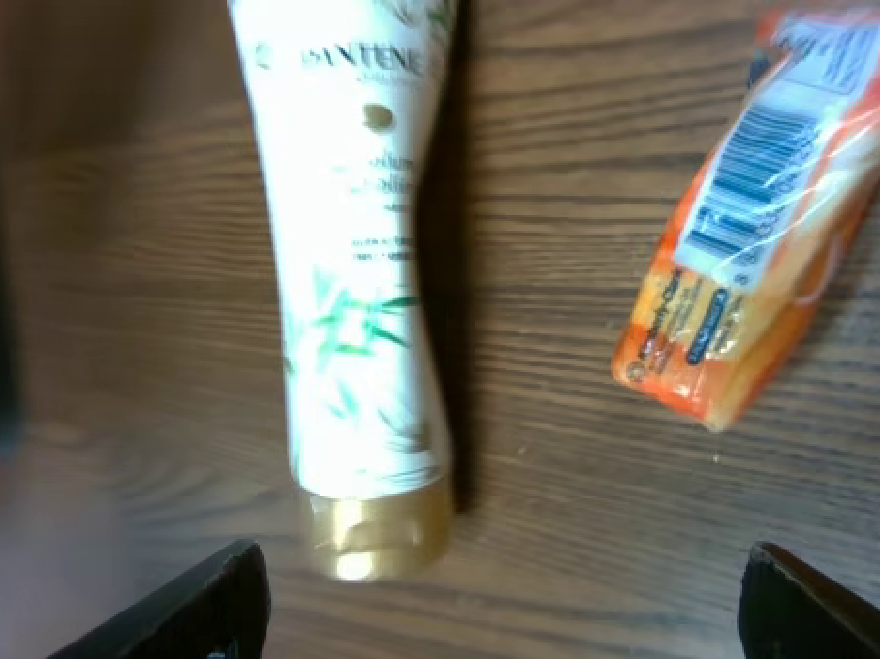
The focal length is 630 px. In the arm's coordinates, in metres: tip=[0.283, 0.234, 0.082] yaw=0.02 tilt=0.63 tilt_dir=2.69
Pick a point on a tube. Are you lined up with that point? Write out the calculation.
Tube: pixel (340, 59)
Spot straight below the gripper: (683, 435)
Offset right in the picture ~ -0.079 m
Offset up in the picture ~ 0.097 m
Picture right, in the arm's axes = (cos(yaw), sin(yaw)) = (cos(0.02), sin(0.02)) = (1.000, 0.020)
Picture up, in the arm's axes = (-sin(yaw), cos(yaw)) = (-0.020, 1.000)
Move = offset right * picture right + offset up * picture up = -0.079 * (1.000, 0.020) + 0.097 * (-0.020, 1.000) = (-0.081, 0.095) m
New position = tip + move = (0.283, 0.234) + (-0.081, 0.095) = (0.202, 0.329) m
Distance to move = sqrt((-0.081)**2 + 0.095**2) = 0.125 m
Lined up (within 0.02 m)? 0.125 >= 0.02, so no
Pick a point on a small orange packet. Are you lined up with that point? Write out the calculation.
Small orange packet: pixel (762, 225)
Spot straight below the gripper: (683, 435)
Offset right in the picture ~ 0.027 m
Offset up in the picture ~ 0.052 m
Picture right, in the arm's axes = (cos(yaw), sin(yaw)) = (cos(0.02), sin(0.02)) = (1.000, 0.020)
Picture up, in the arm's axes = (-sin(yaw), cos(yaw)) = (-0.020, 1.000)
Move = offset right * picture right + offset up * picture up = 0.027 * (1.000, 0.020) + 0.052 * (-0.020, 1.000) = (0.026, 0.053) m
New position = tip + move = (0.283, 0.234) + (0.026, 0.053) = (0.309, 0.287) m
Distance to move = sqrt(0.026**2 + 0.053**2) = 0.059 m
Lined up (within 0.02 m)? 0.059 >= 0.02, so no
